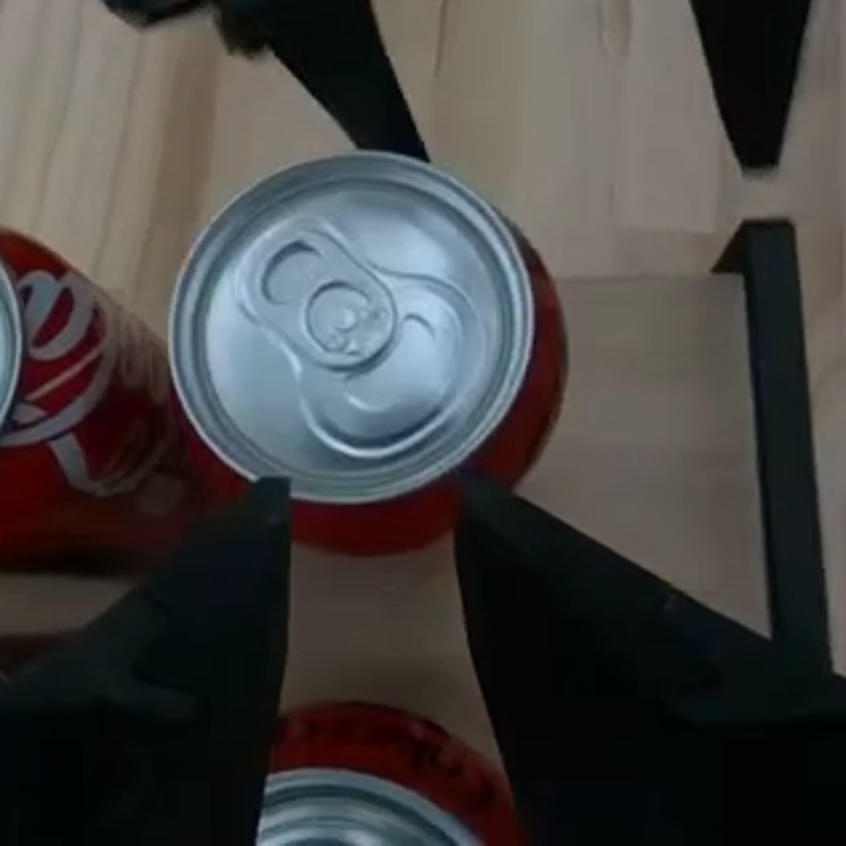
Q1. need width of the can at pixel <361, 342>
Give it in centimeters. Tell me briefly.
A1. For the can at pixel <361, 342>, the width is 6.4 centimeters.

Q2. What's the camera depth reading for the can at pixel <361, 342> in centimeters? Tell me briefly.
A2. In camera coordinates, the can at pixel <361, 342> has a depth of 14.0 centimeters.

